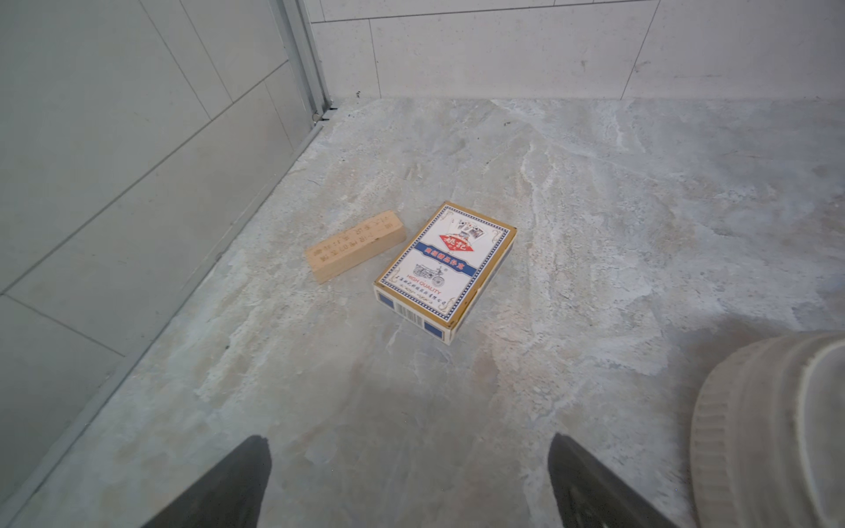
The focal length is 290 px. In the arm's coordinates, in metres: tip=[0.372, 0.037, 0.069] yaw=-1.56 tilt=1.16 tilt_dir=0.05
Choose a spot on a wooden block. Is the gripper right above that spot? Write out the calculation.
Wooden block: at (354, 251)
Where the gripper would land: (421, 471)
Error right in the image ≈ -0.044 m
Error up in the image ≈ 0.126 m
Image right, in the arm's axes = (cos(yaw), sin(yaw)) = (cos(-1.56), sin(-1.56)) = (0.011, -1.000)
Image up, in the arm's axes = (-sin(yaw), cos(yaw)) = (1.000, 0.011)
Move = error right * image right + error up * image up = -0.044 * (0.011, -1.000) + 0.126 * (1.000, 0.011) = (0.126, 0.045) m
Goal = tip + move = (0.372, 0.037) + (0.126, 0.045) = (0.498, 0.082) m
Length of the move = sqrt(0.126^2 + 0.045^2) = 0.134 m
Lined up (within 0.02 m)? 0.134 >= 0.02, so no
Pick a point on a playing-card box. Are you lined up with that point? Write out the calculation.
Playing-card box: at (446, 269)
Where the gripper would land: (421, 471)
Error right in the image ≈ 0.019 m
Error up in the image ≈ 0.100 m
Image right, in the arm's axes = (cos(yaw), sin(yaw)) = (cos(-1.56), sin(-1.56)) = (0.011, -1.000)
Image up, in the arm's axes = (-sin(yaw), cos(yaw)) = (1.000, 0.011)
Move = error right * image right + error up * image up = 0.019 * (0.011, -1.000) + 0.100 * (1.000, 0.011) = (0.100, -0.018) m
Goal = tip + move = (0.372, 0.037) + (0.100, -0.018) = (0.472, 0.019) m
Length of the move = sqrt(0.100^2 + (-0.018)^2) = 0.102 m
Lined up (within 0.02 m)? 0.102 >= 0.02, so no
